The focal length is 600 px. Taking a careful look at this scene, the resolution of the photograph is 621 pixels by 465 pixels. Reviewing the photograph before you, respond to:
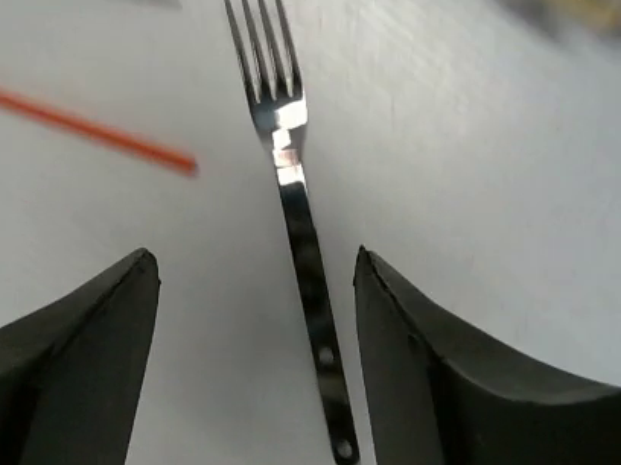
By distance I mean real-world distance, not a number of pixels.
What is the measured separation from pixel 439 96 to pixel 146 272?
0.522ft

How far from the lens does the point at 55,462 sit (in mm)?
82

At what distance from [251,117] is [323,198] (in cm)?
4.6

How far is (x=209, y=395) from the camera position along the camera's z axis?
0.278 meters

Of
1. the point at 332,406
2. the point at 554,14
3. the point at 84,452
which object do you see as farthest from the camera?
the point at 332,406

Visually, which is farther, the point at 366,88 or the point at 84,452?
the point at 366,88

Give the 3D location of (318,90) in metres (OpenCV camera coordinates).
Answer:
(0.003, -0.060, 0.249)

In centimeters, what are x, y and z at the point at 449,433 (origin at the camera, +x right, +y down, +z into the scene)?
(1.6, 2.3, 6.9)

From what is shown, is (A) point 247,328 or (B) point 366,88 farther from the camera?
(A) point 247,328

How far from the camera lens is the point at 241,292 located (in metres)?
0.267

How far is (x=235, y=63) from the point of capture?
24.7cm

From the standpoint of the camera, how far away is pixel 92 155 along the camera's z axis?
10.09 inches

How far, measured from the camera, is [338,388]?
0.879 feet

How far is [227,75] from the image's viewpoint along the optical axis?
24.8 cm

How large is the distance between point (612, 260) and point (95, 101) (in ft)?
0.765

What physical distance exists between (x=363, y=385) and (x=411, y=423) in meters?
0.192

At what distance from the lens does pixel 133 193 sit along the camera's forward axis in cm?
25.9

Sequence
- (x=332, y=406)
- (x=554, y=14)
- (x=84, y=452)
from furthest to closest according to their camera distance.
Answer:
(x=332, y=406) → (x=554, y=14) → (x=84, y=452)

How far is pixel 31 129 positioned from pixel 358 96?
144 millimetres

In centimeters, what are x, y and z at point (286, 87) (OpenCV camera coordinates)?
(-1.0, -6.1, 24.8)

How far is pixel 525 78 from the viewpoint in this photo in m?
0.246

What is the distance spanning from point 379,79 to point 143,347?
0.160 meters

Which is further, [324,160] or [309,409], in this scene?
[309,409]
